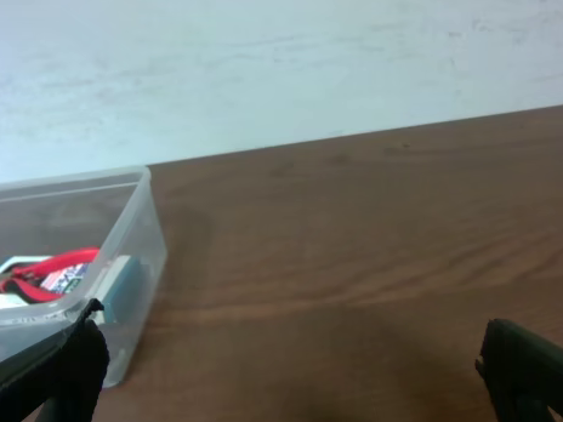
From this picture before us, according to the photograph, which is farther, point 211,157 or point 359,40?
point 211,157

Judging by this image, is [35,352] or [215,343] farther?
[215,343]

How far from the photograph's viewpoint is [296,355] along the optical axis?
0.294 meters

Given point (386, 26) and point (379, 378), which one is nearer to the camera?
point (379, 378)

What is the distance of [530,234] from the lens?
0.368 metres

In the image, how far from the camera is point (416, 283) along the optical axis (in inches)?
13.30

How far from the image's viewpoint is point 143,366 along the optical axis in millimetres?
306

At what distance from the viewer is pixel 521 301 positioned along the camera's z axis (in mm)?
306

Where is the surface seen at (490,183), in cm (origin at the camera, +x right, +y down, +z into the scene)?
(24.4, -3.2, 45.0)

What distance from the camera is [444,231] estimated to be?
39.1 cm

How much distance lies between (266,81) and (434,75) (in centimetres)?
24.6

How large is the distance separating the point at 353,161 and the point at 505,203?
0.648ft

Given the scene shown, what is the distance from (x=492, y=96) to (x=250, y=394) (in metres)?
0.556

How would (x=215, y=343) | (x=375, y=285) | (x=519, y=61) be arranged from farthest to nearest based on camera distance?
(x=519, y=61) > (x=375, y=285) > (x=215, y=343)

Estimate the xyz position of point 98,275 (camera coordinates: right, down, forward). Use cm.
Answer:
(-11.8, 4.2, 25.7)

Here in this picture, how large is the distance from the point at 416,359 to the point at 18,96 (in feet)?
1.974

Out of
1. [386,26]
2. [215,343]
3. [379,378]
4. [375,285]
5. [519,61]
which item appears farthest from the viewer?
[519,61]

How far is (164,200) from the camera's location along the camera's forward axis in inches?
20.68

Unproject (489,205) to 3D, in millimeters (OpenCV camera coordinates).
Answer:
(223, -6, 415)

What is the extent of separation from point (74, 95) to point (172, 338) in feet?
1.335

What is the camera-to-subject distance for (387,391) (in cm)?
26.1

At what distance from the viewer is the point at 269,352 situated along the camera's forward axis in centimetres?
30.1

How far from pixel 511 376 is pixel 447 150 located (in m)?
0.498
